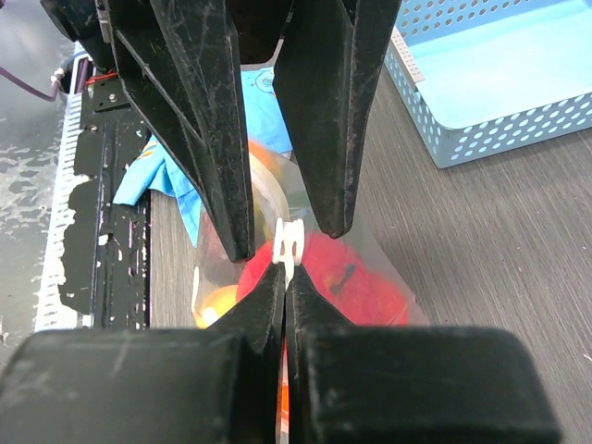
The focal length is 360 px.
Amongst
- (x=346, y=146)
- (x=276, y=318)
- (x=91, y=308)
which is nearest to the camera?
(x=276, y=318)

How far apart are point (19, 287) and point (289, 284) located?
0.440 m

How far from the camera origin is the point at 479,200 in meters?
0.378

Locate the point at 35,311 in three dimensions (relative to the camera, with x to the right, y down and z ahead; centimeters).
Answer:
(-28.6, 9.5, 40.2)

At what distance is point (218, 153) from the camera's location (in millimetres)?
97

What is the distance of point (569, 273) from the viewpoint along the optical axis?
1.097ft

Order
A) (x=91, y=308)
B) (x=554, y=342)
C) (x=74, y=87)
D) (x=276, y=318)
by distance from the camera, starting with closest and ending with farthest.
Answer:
(x=276, y=318), (x=554, y=342), (x=91, y=308), (x=74, y=87)

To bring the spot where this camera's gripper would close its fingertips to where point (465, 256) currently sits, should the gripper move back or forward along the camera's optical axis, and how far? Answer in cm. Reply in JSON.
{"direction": "forward", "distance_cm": 20.6}

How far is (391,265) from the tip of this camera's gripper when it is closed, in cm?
23.8

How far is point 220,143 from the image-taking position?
0.096m

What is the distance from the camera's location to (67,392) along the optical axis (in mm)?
31

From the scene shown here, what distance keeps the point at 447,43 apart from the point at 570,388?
0.412 metres

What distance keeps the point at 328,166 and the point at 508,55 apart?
0.462 metres

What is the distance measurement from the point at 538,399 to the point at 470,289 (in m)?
0.348

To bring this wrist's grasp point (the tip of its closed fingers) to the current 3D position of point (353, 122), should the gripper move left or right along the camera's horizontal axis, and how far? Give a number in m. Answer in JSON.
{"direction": "right", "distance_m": 0.021}

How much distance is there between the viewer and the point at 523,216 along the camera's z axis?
0.363 m

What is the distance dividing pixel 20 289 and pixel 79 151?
0.634 feet

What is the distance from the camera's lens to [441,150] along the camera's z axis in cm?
36.6

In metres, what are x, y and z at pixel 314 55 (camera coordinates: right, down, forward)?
(0.008, -0.054, 0.115)

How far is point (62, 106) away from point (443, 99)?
53.8cm

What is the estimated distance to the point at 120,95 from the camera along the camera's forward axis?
0.522 metres

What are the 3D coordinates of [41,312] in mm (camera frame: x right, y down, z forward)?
(-278, 96, 401)

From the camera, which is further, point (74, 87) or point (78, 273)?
point (74, 87)

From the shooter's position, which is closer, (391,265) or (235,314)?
(235,314)

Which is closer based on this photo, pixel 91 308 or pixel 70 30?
pixel 91 308

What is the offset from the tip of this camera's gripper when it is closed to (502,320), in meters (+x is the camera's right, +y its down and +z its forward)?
(0.194, 0.068, 0.177)

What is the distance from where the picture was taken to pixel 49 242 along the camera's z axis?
17.25 inches
